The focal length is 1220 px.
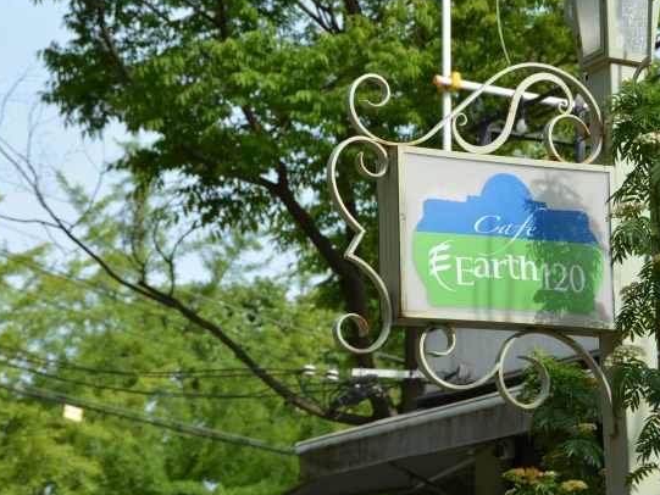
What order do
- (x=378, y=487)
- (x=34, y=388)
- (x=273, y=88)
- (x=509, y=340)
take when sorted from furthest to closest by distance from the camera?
(x=34, y=388)
(x=273, y=88)
(x=378, y=487)
(x=509, y=340)

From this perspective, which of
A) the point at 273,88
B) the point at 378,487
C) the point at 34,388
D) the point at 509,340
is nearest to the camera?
the point at 509,340

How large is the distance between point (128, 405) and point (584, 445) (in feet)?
73.7

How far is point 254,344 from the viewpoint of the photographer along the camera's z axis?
27745 mm

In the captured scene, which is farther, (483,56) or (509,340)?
(483,56)

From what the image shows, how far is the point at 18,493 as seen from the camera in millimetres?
23679

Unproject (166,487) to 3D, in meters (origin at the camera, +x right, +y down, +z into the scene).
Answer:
(-3.22, 4.73, 24.31)

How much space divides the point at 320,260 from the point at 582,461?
13.3 metres

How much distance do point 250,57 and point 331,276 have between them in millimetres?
4492

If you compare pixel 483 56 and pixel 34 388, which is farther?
pixel 34 388

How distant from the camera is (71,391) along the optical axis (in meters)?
26.9

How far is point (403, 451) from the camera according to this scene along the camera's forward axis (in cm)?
803

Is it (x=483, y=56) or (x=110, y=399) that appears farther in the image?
(x=110, y=399)

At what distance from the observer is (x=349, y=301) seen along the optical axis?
16560 millimetres

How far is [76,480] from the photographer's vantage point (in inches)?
1020

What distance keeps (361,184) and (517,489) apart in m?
12.0

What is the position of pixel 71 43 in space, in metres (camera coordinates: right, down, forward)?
(-3.68, -2.91, 17.48)

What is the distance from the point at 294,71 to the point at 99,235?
1370 cm

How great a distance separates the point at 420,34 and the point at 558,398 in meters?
12.2

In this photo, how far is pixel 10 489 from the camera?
77.4ft

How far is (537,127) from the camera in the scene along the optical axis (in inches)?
685

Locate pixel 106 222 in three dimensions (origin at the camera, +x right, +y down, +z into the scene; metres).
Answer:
(-5.61, -0.63, 30.96)

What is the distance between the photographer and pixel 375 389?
622 inches
